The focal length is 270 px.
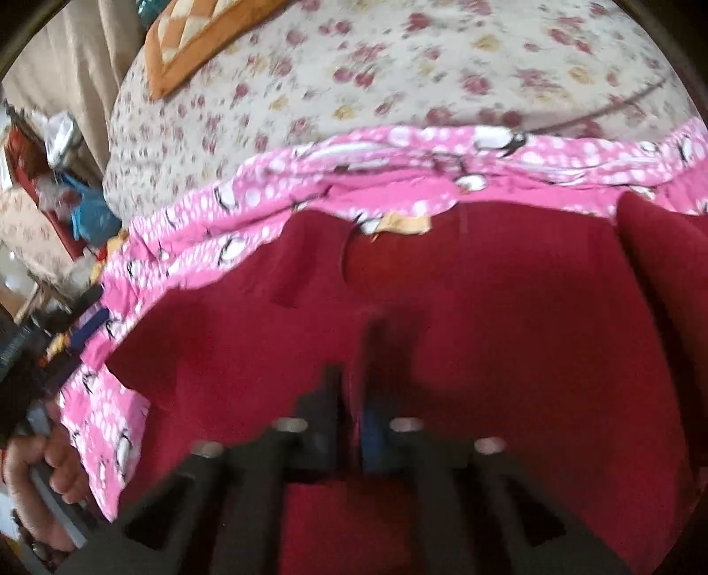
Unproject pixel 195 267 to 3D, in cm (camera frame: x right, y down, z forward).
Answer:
(-21.3, -5.0, 35.0)

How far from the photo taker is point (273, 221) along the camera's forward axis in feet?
1.014

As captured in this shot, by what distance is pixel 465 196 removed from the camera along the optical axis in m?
0.191

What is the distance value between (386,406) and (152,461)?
200mm

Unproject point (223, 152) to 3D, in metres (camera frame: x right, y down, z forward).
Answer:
(-0.176, -0.222, 0.330)

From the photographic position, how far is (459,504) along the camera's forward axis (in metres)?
0.048

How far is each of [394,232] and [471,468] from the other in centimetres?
16.8

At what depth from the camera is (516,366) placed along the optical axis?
0.105m

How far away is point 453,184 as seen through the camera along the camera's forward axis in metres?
0.202

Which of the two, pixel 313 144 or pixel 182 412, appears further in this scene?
pixel 313 144

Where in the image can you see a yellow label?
(405,223)

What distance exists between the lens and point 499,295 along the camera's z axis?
0.418 ft

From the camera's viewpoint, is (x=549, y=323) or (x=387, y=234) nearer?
(x=549, y=323)

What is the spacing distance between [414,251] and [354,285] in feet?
0.152

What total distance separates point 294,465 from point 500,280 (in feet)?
0.436

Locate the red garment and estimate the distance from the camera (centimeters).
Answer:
[486, 309], 12.7 centimeters

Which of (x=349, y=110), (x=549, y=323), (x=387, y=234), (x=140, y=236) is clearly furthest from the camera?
(x=140, y=236)

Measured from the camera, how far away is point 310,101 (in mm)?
247

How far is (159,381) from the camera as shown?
0.512ft
